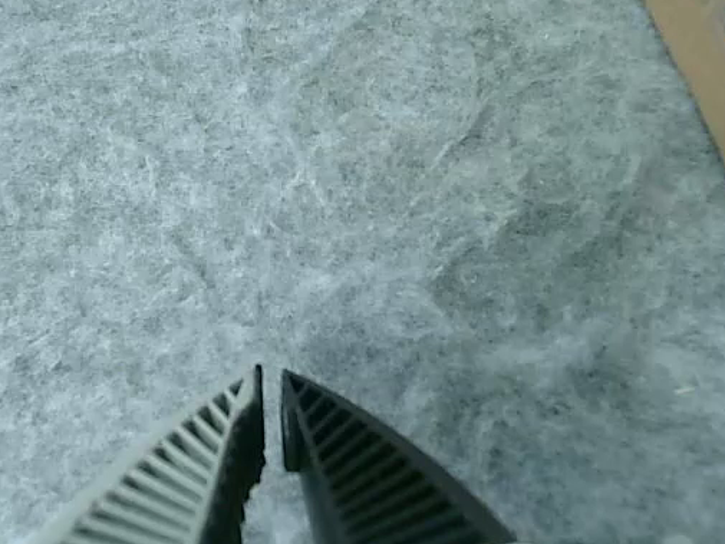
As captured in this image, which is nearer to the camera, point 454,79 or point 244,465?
point 244,465

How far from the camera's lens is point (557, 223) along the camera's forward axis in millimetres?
173

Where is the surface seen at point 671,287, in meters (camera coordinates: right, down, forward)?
(0.076, 0.004, 0.164)

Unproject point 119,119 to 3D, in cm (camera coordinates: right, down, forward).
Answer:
(-7.4, -4.6, 19.6)

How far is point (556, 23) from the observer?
19.5 cm

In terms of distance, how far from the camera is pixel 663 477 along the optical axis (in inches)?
5.86

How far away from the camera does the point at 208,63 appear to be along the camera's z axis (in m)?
0.201

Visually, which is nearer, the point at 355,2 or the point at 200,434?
the point at 200,434

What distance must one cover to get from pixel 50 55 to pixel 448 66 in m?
0.127

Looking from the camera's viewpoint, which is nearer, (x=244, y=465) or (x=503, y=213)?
(x=244, y=465)

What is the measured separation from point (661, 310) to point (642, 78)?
0.222 ft

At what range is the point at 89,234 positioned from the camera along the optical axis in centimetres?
18.3

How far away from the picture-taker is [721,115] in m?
0.167

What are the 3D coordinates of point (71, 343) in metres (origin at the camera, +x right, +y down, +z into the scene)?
(-0.079, 0.019, 0.171)

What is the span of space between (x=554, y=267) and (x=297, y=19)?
0.362ft

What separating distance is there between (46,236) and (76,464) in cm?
6.6

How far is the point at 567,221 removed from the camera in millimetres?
172

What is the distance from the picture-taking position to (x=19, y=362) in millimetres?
171

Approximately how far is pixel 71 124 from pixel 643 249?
16.8cm

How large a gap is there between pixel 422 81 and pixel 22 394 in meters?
0.141

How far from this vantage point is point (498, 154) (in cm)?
18.1
